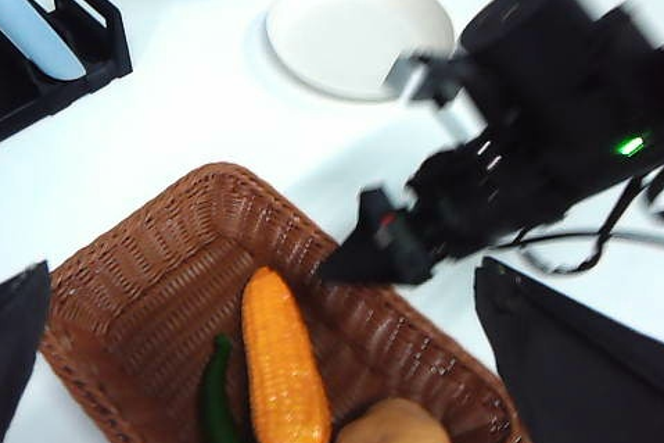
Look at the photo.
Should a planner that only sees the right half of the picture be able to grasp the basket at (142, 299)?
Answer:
no
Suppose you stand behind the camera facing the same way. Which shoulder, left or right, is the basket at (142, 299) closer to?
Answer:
left
